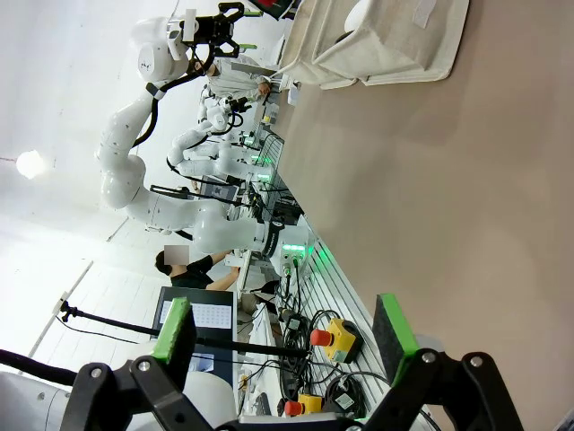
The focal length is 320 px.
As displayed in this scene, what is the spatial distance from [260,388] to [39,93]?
4.78 metres

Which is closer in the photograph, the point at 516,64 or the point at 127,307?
the point at 516,64

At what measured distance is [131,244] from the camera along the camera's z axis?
4.32 meters

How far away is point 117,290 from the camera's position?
3554 millimetres

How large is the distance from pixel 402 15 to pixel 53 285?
167.96 inches

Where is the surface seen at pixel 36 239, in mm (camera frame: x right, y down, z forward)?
(-3565, 254, 3671)

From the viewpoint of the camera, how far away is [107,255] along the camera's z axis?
13.063ft

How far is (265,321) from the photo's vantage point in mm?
1307

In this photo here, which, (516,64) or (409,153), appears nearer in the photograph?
(516,64)

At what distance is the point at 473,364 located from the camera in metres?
0.09

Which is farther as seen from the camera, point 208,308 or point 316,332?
point 208,308

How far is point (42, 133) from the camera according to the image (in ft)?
11.93

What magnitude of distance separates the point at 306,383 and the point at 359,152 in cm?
66.0

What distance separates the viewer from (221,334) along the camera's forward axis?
1.27m

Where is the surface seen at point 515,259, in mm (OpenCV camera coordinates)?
(189, 31, 225)

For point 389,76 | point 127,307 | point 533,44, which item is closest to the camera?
point 533,44

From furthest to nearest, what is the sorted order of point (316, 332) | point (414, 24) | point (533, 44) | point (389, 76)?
1. point (316, 332)
2. point (389, 76)
3. point (414, 24)
4. point (533, 44)

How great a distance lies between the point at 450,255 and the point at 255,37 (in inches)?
185.71

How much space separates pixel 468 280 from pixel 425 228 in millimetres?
94

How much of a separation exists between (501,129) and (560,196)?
98 millimetres

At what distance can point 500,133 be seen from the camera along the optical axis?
0.26 metres

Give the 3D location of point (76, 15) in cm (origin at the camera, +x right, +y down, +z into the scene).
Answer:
(-290.7, -283.0, 317.9)

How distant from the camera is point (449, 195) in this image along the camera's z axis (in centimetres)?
32.2
